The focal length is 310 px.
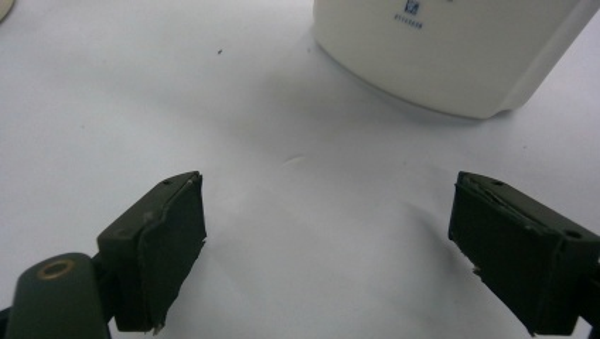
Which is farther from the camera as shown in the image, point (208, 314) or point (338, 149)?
point (338, 149)

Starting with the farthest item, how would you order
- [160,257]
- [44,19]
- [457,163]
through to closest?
[44,19] → [457,163] → [160,257]

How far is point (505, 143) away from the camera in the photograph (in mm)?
124

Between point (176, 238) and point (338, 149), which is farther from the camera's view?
point (338, 149)

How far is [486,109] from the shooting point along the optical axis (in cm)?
12.2

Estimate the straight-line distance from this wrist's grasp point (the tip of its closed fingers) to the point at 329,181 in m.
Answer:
0.006

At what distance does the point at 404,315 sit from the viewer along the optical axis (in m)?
0.095

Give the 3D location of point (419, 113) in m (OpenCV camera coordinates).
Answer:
(0.052, -0.024, 0.132)

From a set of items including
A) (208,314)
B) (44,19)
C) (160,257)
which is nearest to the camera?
(160,257)

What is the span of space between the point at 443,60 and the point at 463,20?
0.016m

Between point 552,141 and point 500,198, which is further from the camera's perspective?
point 552,141

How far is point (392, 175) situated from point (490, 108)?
0.156 feet

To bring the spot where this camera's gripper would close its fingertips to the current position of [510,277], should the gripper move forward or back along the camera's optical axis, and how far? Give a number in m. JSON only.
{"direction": "back", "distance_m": 0.043}

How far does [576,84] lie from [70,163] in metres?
0.222

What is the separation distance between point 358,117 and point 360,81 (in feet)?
0.070

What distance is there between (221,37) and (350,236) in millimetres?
119

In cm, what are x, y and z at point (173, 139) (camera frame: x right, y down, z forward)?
(-5.2, -1.2, 12.8)

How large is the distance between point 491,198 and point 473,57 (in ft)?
0.183

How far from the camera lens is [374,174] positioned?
0.388 feet

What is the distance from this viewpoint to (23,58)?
15.2 cm

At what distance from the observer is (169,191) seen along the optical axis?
7.7 cm

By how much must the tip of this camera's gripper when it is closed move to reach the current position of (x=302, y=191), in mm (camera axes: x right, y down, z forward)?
(-8, 2, 3)

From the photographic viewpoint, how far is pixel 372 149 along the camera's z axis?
0.407ft

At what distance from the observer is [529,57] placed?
3.88 inches

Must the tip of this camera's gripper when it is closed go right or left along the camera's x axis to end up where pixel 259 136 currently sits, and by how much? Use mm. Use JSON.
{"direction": "left", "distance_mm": 25}

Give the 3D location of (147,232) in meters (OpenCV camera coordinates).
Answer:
(-0.031, 0.013, 0.062)

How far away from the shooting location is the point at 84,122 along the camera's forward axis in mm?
133
